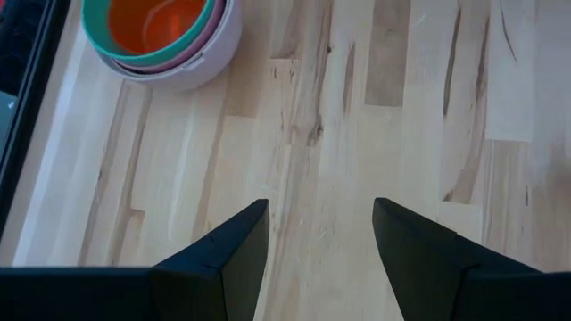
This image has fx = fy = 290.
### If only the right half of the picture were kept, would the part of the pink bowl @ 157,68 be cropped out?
yes

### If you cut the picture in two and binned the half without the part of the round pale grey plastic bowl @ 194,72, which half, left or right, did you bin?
right

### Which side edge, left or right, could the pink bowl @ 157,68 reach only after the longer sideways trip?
right

